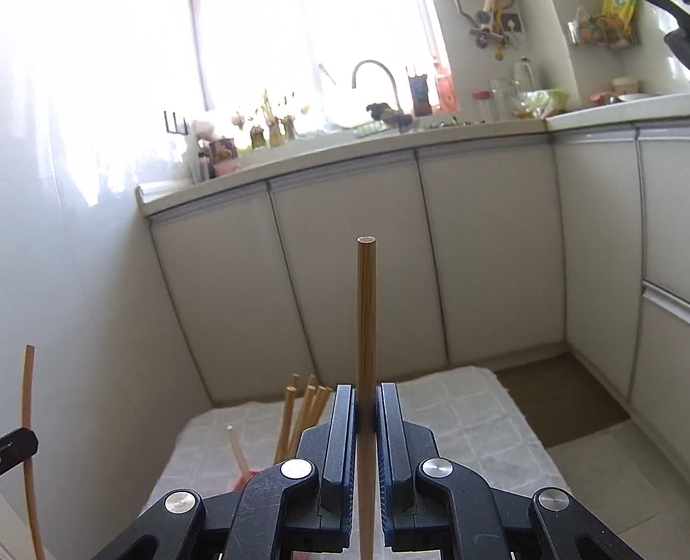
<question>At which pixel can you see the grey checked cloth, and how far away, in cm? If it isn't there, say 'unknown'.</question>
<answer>(x=466, y=418), 51.5 cm</answer>
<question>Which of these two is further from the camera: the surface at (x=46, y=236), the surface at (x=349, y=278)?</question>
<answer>The surface at (x=349, y=278).</answer>
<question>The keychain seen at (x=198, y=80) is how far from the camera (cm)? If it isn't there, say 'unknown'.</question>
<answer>unknown</answer>
